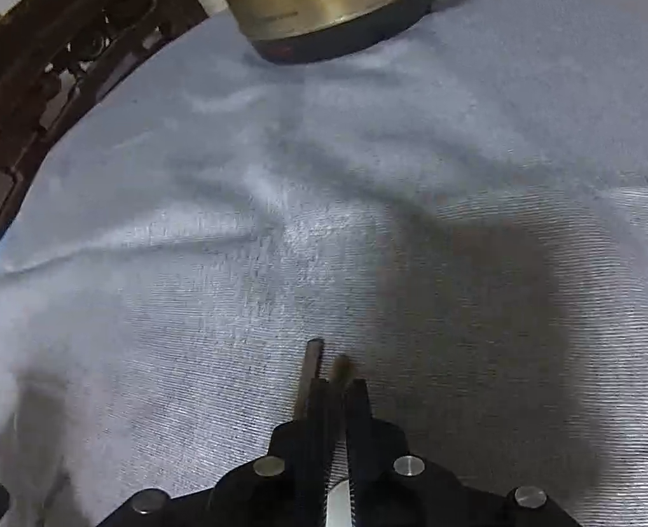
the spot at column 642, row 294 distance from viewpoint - 0.11 m.
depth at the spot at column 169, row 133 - 0.28 m.
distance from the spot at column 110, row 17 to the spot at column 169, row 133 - 0.44 m.
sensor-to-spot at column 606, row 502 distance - 0.08 m.
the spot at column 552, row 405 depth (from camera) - 0.11 m.
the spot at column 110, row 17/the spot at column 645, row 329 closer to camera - The spot at column 645, row 329.
